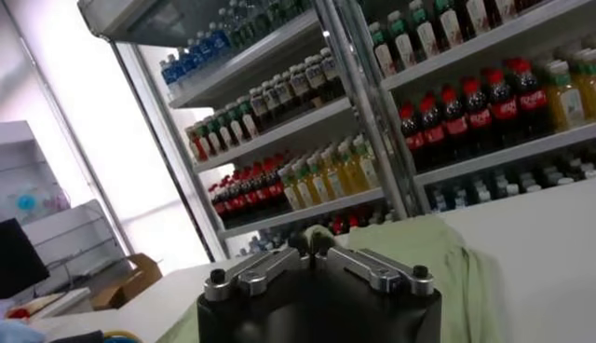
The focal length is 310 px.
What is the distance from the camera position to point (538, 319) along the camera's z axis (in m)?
0.300

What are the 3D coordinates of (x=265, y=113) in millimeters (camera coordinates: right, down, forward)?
(-152, -266, 1322)

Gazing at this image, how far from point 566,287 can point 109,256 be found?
353.8 cm

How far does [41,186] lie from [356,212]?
3.134 m

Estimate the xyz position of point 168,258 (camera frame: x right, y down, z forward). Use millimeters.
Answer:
(-1227, 764, 2833)

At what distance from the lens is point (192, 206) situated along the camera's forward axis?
2.517 meters

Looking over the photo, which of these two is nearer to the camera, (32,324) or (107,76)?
(32,324)

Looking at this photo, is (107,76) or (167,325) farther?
(107,76)

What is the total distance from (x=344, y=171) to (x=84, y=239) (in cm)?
287.9

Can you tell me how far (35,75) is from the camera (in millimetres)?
2753

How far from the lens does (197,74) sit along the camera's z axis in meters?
1.448

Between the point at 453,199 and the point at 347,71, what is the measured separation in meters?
0.626

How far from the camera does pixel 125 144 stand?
2.627 meters

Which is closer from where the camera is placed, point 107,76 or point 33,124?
point 107,76

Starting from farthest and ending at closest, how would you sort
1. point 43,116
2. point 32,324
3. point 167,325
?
point 43,116, point 32,324, point 167,325

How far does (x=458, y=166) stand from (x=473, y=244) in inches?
24.81

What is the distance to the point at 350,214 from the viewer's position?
134.2cm

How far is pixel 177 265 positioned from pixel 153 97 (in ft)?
4.879

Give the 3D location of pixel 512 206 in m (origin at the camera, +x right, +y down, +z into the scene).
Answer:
(0.350, 0.051, 0.507)

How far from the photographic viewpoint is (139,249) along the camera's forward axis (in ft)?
9.701

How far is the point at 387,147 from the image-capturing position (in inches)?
40.46

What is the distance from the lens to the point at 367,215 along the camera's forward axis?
1328mm

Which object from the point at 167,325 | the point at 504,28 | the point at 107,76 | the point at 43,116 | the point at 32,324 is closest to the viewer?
the point at 167,325
